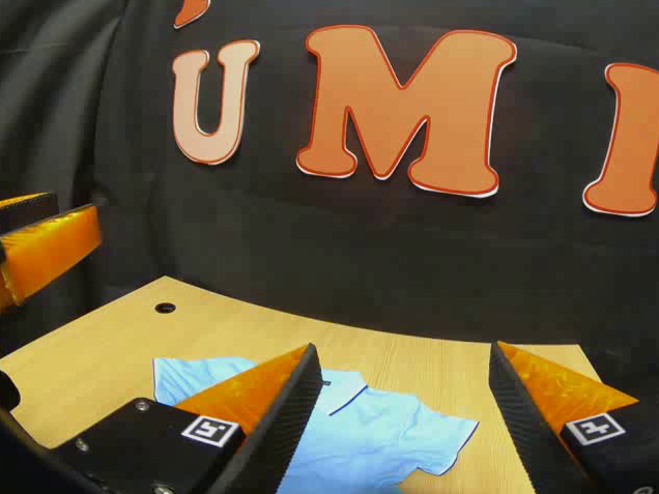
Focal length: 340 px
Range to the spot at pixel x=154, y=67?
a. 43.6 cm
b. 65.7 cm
b. 65.7 cm
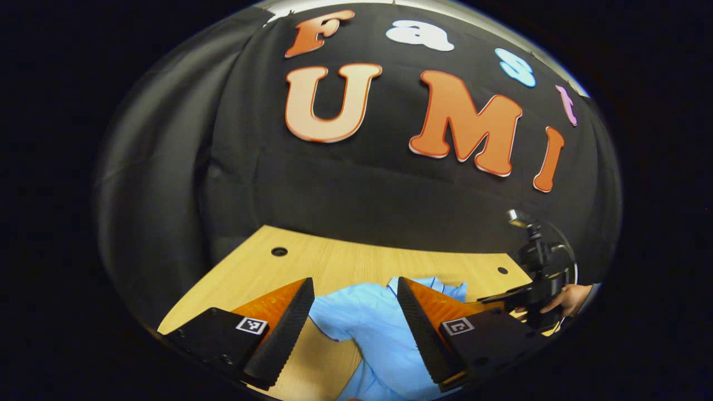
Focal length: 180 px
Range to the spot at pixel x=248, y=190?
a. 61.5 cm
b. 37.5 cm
a. 61.5 cm
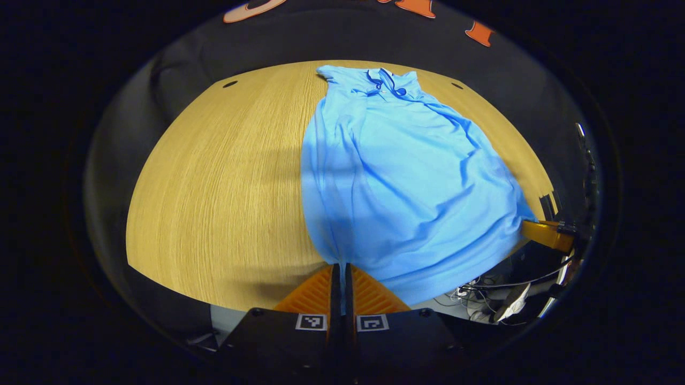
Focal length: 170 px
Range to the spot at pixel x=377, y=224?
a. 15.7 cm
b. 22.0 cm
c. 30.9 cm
a. 15.7 cm
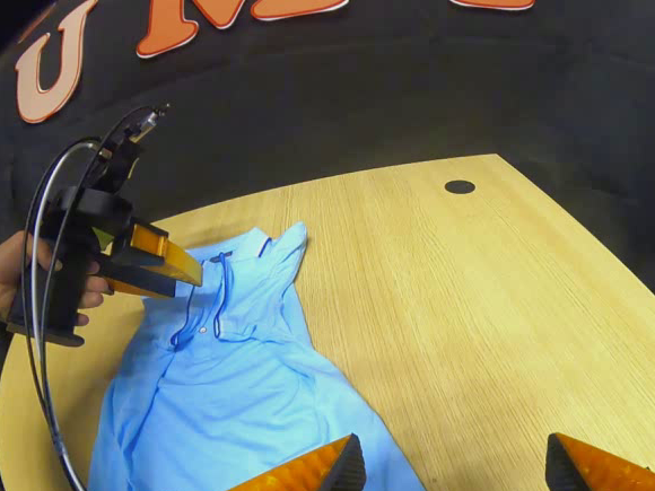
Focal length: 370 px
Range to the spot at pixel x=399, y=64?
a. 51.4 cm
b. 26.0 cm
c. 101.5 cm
a. 51.4 cm
